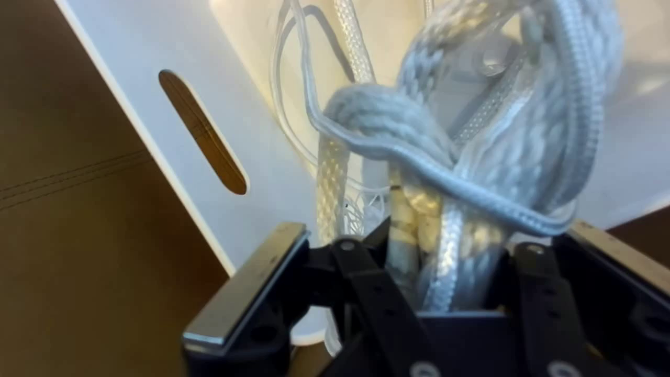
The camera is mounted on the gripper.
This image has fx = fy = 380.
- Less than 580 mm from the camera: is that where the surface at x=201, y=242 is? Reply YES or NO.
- YES
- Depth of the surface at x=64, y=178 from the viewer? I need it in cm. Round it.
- 26 cm
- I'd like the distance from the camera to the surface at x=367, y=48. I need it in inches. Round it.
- 13 in
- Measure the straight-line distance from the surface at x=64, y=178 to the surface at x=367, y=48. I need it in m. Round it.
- 0.24 m
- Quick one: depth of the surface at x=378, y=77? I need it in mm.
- 321 mm
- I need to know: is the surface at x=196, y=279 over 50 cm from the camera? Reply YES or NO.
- NO
